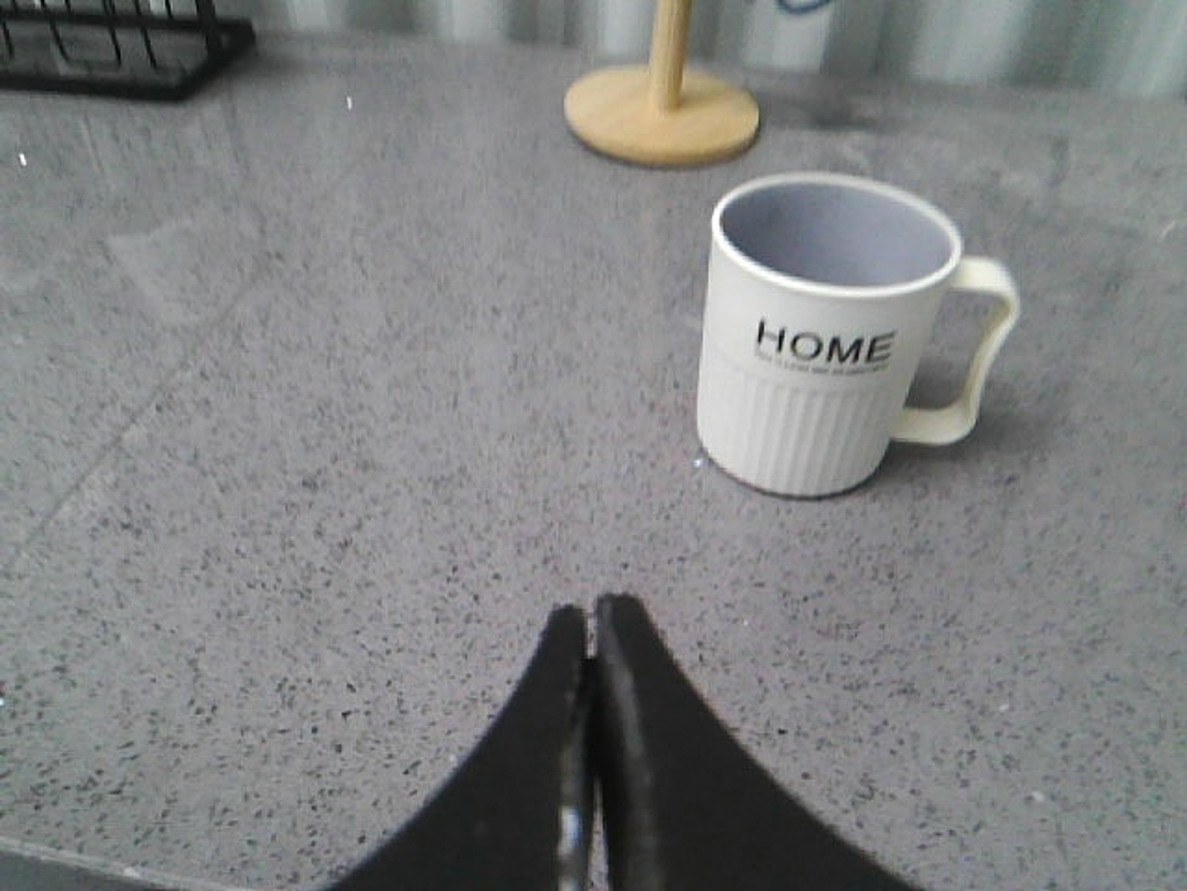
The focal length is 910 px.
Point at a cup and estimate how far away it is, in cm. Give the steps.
Pixel: (835, 268)
Edge pixels: (846, 488), (873, 181)
Size in the image = √((873 - 846)² + (488 - 181)²) = 308 px
Actual size ≈ 11.3 cm
Depth = focal length · actual size / size in the image = 910 · 11.3 / 308 = 33.4 cm
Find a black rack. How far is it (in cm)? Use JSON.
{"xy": [104, 47], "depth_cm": 65.4}
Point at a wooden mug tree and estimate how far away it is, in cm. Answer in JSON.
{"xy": [657, 112], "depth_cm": 57.8}
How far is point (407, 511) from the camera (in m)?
0.334
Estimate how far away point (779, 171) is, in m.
0.550
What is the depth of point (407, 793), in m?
0.256
